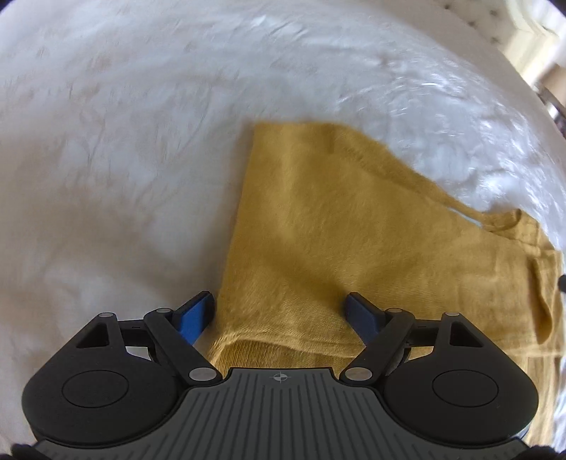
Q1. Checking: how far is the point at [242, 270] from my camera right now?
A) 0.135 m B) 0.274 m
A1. A

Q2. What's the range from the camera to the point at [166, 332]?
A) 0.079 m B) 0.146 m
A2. A

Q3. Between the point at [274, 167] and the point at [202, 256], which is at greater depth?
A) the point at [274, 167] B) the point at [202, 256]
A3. A

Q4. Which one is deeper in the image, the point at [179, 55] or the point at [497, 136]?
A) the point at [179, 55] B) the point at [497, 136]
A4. B

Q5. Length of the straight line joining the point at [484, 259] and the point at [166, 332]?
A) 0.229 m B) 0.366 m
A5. A

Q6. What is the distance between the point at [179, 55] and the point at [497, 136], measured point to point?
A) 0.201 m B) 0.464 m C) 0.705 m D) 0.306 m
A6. B

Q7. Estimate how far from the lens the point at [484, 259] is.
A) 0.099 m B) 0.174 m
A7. B

